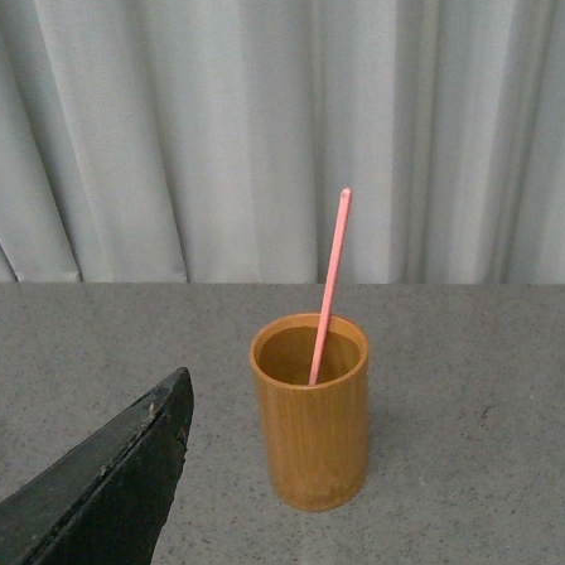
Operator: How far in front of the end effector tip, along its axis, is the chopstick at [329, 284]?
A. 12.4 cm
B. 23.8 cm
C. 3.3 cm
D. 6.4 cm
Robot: B. 23.8 cm
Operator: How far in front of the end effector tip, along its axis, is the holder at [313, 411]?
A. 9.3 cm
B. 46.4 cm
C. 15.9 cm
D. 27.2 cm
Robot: C. 15.9 cm
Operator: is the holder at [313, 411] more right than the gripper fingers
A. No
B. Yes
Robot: A. No
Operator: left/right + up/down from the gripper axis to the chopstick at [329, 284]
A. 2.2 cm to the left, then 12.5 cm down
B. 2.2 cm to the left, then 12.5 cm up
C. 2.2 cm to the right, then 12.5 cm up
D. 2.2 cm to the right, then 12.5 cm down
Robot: A. 2.2 cm to the left, then 12.5 cm down
